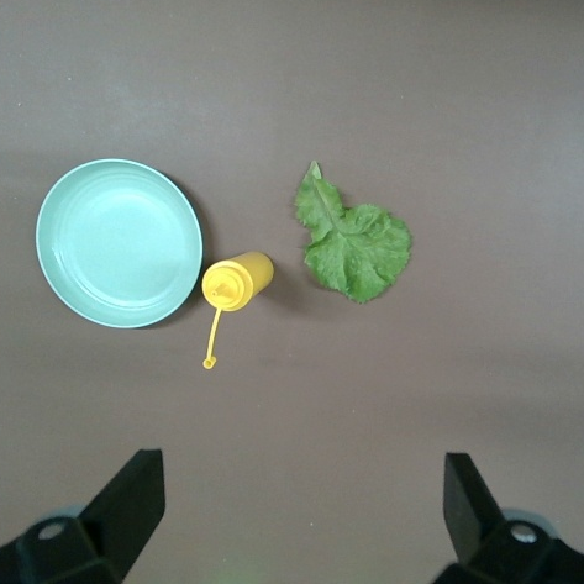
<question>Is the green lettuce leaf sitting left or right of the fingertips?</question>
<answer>right</answer>
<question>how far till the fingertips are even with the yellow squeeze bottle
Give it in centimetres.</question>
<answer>27.2cm</answer>
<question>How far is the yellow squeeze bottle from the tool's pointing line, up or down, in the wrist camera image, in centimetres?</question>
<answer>3.7cm up</answer>
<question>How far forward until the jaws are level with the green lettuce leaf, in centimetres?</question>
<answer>40.7cm</answer>
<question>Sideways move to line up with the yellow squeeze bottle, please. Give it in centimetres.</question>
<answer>8.2cm left</answer>
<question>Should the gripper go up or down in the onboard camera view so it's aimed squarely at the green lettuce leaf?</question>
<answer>up</answer>
